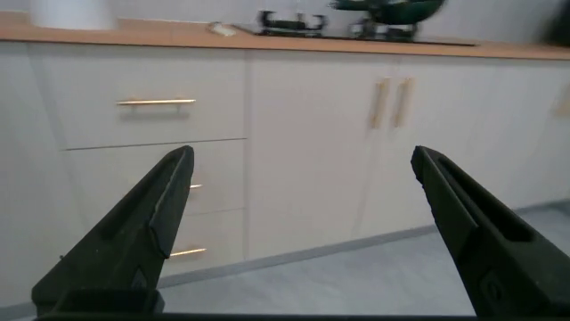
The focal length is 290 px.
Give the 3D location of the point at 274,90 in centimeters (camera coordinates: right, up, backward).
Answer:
(-2.0, 17.3, -71.1)

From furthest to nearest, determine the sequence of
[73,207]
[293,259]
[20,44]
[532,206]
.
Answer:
[532,206]
[293,259]
[73,207]
[20,44]

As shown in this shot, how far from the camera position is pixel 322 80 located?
2.423 ft

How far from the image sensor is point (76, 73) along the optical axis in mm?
561

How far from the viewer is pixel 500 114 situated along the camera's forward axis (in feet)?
3.426

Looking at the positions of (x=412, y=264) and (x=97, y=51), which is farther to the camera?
(x=412, y=264)

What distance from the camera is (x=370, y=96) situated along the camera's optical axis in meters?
0.815

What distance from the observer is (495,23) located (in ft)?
4.646

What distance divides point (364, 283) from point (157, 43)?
3.307 ft

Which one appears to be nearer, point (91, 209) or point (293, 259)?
point (91, 209)

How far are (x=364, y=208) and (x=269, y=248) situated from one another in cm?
36.7

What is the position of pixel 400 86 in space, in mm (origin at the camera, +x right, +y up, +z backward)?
(337, 216, -832)

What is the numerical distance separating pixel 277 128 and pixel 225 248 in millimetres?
415

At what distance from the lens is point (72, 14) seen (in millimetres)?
535

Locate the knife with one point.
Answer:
(221, 29)

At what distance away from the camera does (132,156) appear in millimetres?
674

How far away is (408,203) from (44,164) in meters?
1.117

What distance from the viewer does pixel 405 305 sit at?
1012 mm
